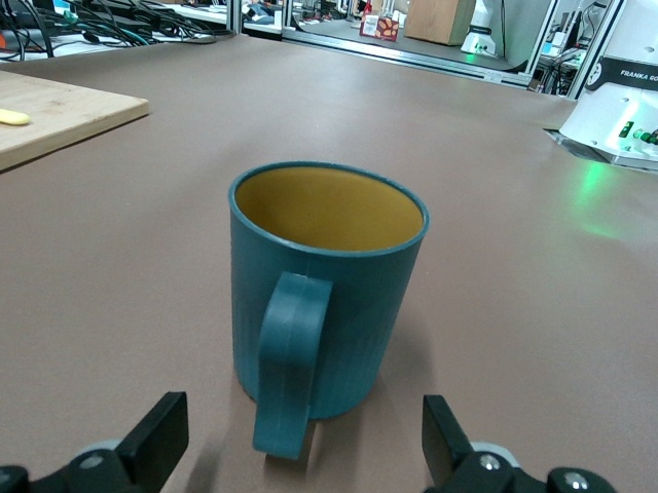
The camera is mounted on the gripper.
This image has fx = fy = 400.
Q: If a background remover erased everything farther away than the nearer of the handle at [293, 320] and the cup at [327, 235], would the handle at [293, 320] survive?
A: Yes
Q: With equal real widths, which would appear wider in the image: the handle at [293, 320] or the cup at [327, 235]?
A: The handle
